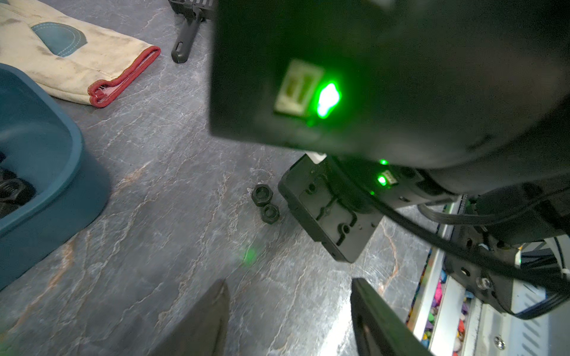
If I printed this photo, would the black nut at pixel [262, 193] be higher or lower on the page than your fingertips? higher
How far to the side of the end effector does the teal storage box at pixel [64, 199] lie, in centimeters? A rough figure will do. 16 centimeters to the left
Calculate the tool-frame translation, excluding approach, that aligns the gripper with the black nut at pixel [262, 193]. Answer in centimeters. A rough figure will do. 3 centimeters to the left; 3 centimeters down
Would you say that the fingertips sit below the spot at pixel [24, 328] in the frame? no
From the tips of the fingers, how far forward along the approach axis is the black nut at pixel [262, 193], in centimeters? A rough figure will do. around 13 centimeters
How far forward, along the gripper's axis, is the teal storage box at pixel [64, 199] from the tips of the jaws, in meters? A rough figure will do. around 0.06 meters
